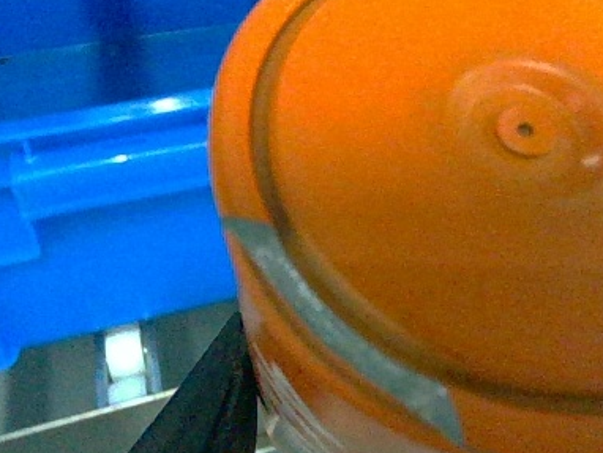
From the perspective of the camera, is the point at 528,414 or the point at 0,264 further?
the point at 0,264

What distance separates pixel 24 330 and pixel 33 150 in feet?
0.431

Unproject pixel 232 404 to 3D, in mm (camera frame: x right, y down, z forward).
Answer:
(-8, 22, 80)

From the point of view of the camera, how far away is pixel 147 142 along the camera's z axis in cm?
29.0

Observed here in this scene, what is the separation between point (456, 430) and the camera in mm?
62

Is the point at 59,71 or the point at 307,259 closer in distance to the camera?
the point at 307,259

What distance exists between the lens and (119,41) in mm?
674

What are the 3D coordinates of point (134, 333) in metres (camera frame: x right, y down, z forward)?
(-0.102, 0.066, 0.398)

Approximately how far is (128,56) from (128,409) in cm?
42.8

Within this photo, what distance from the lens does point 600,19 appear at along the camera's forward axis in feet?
0.192

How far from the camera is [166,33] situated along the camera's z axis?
68.4cm

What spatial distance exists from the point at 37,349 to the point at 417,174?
0.403 metres

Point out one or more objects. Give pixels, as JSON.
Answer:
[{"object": "blue ribbed plastic crate", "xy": [71, 104]}, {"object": "round orange plastic cap", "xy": [513, 217]}]

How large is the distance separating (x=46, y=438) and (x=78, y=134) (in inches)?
6.30

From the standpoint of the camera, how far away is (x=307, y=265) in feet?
0.200

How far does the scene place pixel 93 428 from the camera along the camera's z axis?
33.9cm

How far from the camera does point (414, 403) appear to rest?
6.2 cm

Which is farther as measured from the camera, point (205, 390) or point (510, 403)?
point (205, 390)
